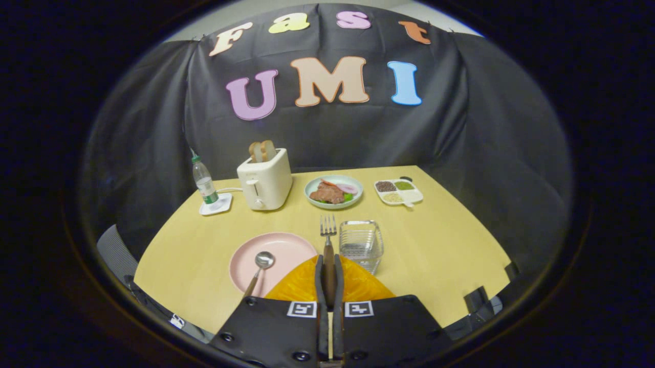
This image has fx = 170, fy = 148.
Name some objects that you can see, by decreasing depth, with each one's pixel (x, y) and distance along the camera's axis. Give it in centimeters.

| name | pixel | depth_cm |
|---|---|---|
| colorful letter | [406, 94] | 65.2 |
| light blue plate | [312, 186] | 63.7 |
| colorful letter | [347, 73] | 60.3 |
| colorful letter | [237, 88] | 60.2 |
| white coaster | [223, 204] | 56.0 |
| white divided dish | [396, 197] | 53.0 |
| bread slice | [267, 148] | 52.4 |
| cooked meat | [332, 194] | 52.4 |
| bread slice | [255, 150] | 51.3 |
| white toaster | [266, 186] | 47.3 |
| green plastic bottle | [202, 179] | 45.9 |
| pink plate | [289, 250] | 36.7 |
| clear glass container | [361, 242] | 35.9 |
| silver spoon | [264, 259] | 33.0 |

